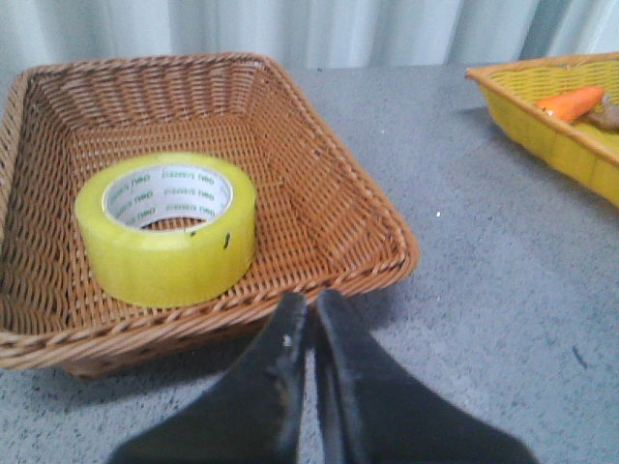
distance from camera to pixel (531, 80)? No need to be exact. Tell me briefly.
In this image, the depth of pixel (531, 80) is roughly 55cm.
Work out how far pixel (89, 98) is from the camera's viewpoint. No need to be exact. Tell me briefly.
Relative to the camera, pixel (89, 98) sits at a depth of 45cm.
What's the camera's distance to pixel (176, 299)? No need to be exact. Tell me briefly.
In camera coordinates, pixel (176, 299) has a depth of 29cm.
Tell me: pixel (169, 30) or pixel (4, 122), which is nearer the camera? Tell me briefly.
Measured from the camera, the closer of pixel (169, 30) and pixel (4, 122) is pixel (4, 122).
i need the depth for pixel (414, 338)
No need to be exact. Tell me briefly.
Looking through the camera, pixel (414, 338) is about 31cm away.
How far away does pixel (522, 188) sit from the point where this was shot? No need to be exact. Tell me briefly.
The distance between the lens and pixel (522, 188) is 47cm.
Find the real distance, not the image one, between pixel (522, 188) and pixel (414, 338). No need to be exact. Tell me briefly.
The segment joining pixel (522, 188) and pixel (414, 338) has a length of 23cm.
